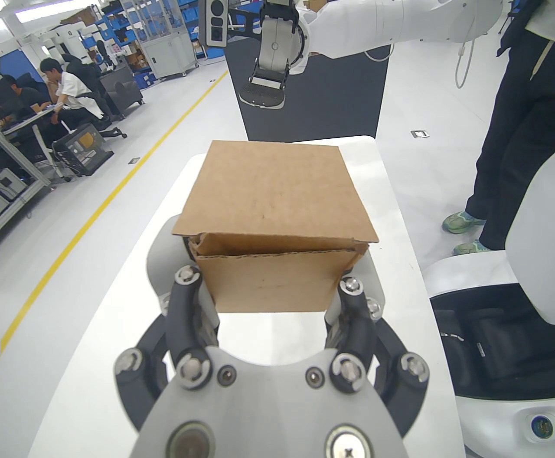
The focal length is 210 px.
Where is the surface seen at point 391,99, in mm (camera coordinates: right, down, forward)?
(1362, -1490, 2250)

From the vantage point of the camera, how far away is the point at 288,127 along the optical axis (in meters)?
1.175

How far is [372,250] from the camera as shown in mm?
367

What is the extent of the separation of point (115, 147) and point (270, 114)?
9.499ft

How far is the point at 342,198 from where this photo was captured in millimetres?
95

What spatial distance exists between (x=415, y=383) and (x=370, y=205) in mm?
418

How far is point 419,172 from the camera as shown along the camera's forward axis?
4.715 feet

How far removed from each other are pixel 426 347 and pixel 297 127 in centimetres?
117.8

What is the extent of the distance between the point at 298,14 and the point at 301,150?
0.792 ft

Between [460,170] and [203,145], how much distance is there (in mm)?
2370

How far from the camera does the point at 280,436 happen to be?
0.046 metres

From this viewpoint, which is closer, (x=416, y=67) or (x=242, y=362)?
(x=242, y=362)

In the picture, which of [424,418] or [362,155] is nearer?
[424,418]

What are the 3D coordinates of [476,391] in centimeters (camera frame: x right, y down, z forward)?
(55.2, 42.7, 48.8)

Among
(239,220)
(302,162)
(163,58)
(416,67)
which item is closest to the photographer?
(239,220)

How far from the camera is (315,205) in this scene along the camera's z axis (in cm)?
9.2

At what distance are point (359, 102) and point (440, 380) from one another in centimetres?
117.1

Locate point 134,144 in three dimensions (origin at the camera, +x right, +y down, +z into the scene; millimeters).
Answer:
(-1881, -1214, 2782)

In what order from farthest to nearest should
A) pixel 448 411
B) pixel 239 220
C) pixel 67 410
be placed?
pixel 67 410
pixel 448 411
pixel 239 220

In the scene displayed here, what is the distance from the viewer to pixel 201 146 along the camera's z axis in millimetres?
2312

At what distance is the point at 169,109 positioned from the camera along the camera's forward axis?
351.0 centimetres

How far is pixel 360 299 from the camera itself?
3.18 inches
